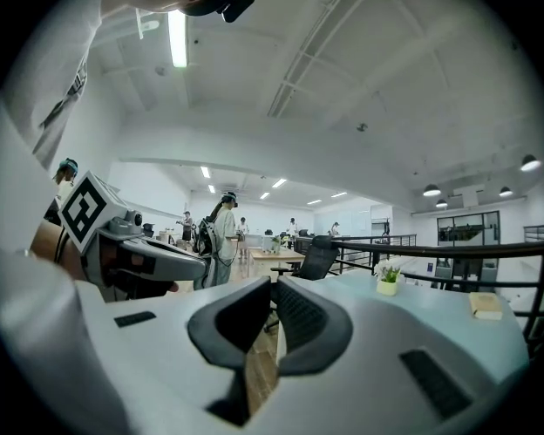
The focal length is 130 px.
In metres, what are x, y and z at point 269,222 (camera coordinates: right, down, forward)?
(-0.084, 0.204, 5.073)

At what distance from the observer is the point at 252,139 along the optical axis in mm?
2164

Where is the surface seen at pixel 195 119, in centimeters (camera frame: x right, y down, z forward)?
(-142.2, -178.5, 186.3)

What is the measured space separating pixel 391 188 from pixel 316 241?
3.734 m

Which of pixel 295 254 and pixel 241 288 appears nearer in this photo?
pixel 241 288

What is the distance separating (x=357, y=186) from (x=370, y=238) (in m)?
1.524

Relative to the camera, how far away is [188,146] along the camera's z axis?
188.4 cm

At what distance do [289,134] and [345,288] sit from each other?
8.729 feet

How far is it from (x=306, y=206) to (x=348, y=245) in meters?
4.077

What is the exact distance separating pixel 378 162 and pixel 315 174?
230.2 centimetres

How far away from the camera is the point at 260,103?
74.44 inches

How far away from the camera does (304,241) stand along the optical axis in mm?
2109

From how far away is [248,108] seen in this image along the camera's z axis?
80.74 inches

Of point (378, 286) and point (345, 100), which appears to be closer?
point (378, 286)

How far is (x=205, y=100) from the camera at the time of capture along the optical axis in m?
1.793

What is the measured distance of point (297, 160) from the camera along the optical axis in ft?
7.917

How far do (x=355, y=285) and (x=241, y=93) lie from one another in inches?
118.50

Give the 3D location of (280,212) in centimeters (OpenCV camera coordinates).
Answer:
(33.2, -20.9, 520.1)

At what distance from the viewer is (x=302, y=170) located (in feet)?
8.073

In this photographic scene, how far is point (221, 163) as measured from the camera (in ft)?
6.699

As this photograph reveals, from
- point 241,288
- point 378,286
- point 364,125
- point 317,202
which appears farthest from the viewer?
point 317,202

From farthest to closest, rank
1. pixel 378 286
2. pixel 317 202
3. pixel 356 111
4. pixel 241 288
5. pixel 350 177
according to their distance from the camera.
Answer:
pixel 317 202, pixel 350 177, pixel 356 111, pixel 378 286, pixel 241 288

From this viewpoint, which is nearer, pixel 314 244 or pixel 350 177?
pixel 314 244
